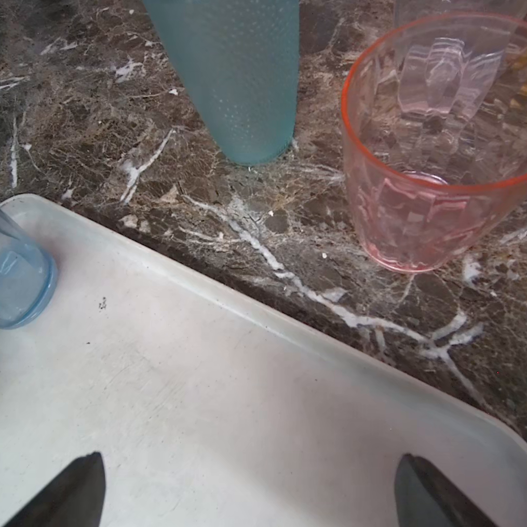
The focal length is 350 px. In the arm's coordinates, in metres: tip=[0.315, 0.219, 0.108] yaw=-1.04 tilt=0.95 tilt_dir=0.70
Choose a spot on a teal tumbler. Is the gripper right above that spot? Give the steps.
Teal tumbler: at (221, 2)
Going straight down, the gripper lands at: (283, 470)
Offset right in the picture: about -0.004 m
Offset up in the picture: about 0.168 m
Picture right, in the arm's axes = (cos(yaw), sin(yaw)) = (cos(-1.04), sin(-1.04)) = (0.506, -0.862)
Picture up, in the arm's axes = (-sin(yaw), cos(yaw)) = (0.862, 0.506)
Move = offset right * picture right + offset up * picture up = -0.004 * (0.506, -0.862) + 0.168 * (0.862, 0.506) = (0.143, 0.088) m
Target = tip + move = (0.315, 0.219) + (0.143, 0.088) = (0.458, 0.307) m
Length of the move = sqrt(0.143^2 + 0.088^2) = 0.168 m
Lined up (within 0.02 m)? 0.168 >= 0.02, so no
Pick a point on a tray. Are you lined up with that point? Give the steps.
Tray: at (252, 428)
Going straight down, the gripper lands at: (283, 470)
Offset right in the picture: about -0.015 m
Offset up in the picture: about 0.018 m
Picture right, in the arm's axes = (cos(yaw), sin(yaw)) = (cos(-1.04), sin(-1.04)) = (0.506, -0.862)
Picture up, in the arm's axes = (-sin(yaw), cos(yaw)) = (0.862, 0.506)
Move = offset right * picture right + offset up * picture up = -0.015 * (0.506, -0.862) + 0.018 * (0.862, 0.506) = (0.008, 0.022) m
Target = tip + move = (0.315, 0.219) + (0.008, 0.022) = (0.323, 0.241) m
Length of the move = sqrt(0.008^2 + 0.022^2) = 0.023 m
Lined up (within 0.02 m)? 0.023 >= 0.02, so no
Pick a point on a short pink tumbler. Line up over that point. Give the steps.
Short pink tumbler: at (467, 97)
Going straight down, the gripper lands at: (283, 470)
Offset right in the picture: about 0.102 m
Offset up in the picture: about 0.146 m
Picture right, in the arm's axes = (cos(yaw), sin(yaw)) = (cos(-1.04), sin(-1.04)) = (0.506, -0.862)
Picture up, in the arm's axes = (-sin(yaw), cos(yaw)) = (0.862, 0.506)
Move = offset right * picture right + offset up * picture up = 0.102 * (0.506, -0.862) + 0.146 * (0.862, 0.506) = (0.177, -0.014) m
Target = tip + move = (0.315, 0.219) + (0.177, -0.014) = (0.492, 0.205) m
Length of the move = sqrt(0.177^2 + (-0.014)^2) = 0.178 m
Already lined up (within 0.02 m)? 0.178 >= 0.02, so no
